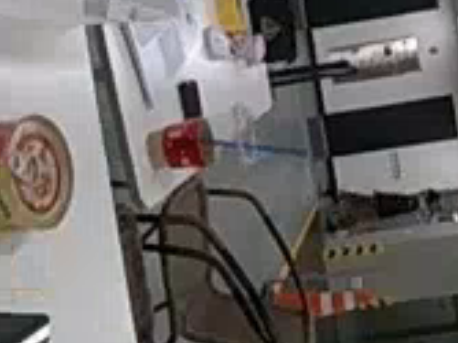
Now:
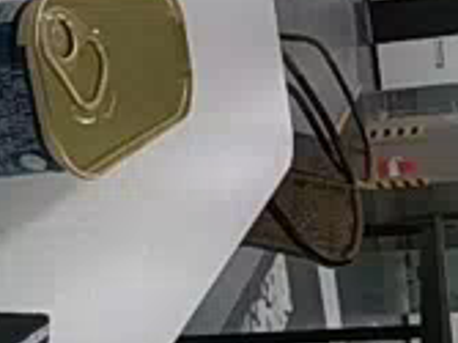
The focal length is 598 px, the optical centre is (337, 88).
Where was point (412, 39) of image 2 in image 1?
[368, 152]
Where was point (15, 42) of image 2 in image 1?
out of view
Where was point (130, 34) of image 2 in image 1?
out of view
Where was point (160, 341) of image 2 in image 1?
out of view
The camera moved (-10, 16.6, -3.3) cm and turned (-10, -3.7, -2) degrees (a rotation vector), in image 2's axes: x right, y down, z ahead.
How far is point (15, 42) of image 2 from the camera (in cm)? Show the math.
In image 1: out of view, so can't triangulate
Estimated depth ≈ 15.4 cm
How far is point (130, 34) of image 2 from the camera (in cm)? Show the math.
In image 1: out of view, so can't triangulate
Estimated depth ≈ 20.8 cm
